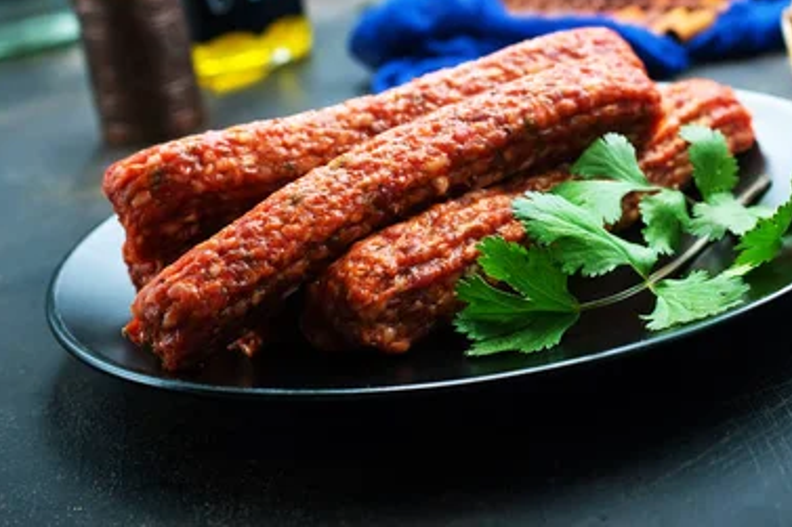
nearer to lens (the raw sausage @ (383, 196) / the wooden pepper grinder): The raw sausage.
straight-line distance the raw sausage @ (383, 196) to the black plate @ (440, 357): 44 mm.
